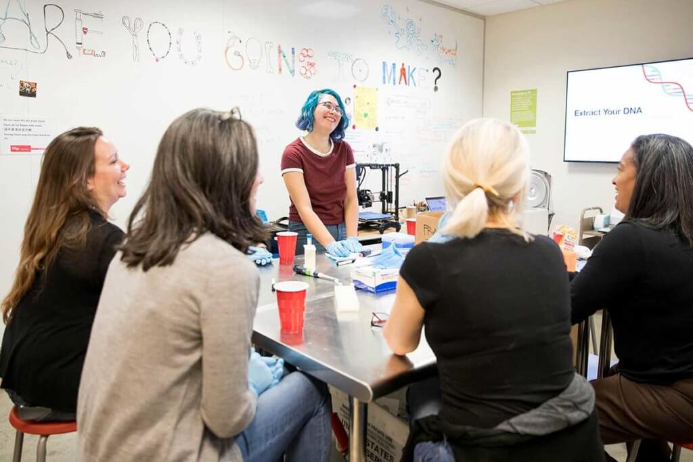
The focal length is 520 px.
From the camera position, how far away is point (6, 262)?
2.73 meters

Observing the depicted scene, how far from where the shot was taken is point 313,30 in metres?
3.84

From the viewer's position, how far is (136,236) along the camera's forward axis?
1.05 metres

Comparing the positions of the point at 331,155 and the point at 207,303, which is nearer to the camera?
the point at 207,303

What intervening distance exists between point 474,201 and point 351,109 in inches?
128

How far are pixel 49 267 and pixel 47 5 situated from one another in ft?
6.53

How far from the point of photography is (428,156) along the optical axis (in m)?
4.89

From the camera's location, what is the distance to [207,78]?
3.32 meters

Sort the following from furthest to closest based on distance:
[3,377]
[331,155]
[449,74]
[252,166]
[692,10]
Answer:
1. [449,74]
2. [692,10]
3. [331,155]
4. [3,377]
5. [252,166]

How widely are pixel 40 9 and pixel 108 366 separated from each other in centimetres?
244

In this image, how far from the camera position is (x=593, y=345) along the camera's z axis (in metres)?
3.00

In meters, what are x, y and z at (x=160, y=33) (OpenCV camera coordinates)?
(-1.11, -1.18, 3.08)

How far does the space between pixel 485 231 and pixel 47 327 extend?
1.16m

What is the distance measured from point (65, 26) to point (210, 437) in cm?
258

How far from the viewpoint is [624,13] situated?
4.32m

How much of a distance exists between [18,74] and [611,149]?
4328 millimetres

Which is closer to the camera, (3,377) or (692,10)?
(3,377)

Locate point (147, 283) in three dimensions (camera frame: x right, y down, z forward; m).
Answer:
(-0.38, 0.10, 0.98)

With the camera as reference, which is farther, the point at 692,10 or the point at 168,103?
the point at 692,10

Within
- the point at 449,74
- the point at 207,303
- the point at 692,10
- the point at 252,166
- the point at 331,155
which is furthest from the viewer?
the point at 449,74

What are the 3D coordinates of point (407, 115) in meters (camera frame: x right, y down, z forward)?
(0.55, -1.04, 4.62)

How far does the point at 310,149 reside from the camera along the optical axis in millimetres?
2629

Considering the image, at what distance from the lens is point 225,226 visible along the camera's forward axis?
1.06 meters
